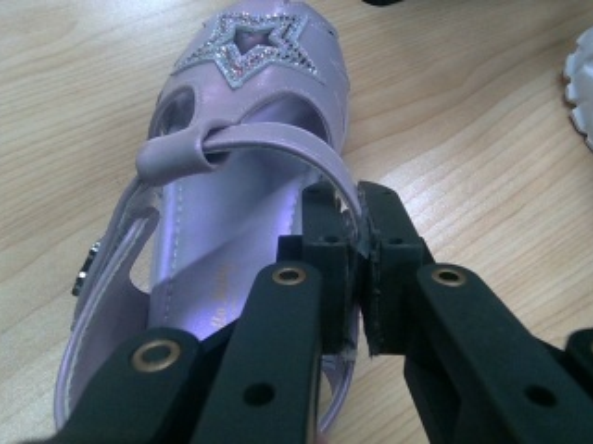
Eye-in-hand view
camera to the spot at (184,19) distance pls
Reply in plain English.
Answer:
Approximately 198 millimeters.
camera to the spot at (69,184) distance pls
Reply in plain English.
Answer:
Approximately 156 millimeters.
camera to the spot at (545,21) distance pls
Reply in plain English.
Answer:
Approximately 228 millimeters.
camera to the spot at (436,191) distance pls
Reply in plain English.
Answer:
Approximately 171 millimeters.
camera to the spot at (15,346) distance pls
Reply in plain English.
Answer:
Approximately 132 millimeters.
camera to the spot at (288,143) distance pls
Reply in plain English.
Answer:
Approximately 87 millimeters.
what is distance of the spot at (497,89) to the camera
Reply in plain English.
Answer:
That's 201 millimeters.
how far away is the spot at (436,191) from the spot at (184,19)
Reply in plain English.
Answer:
My estimate is 146 millimeters.
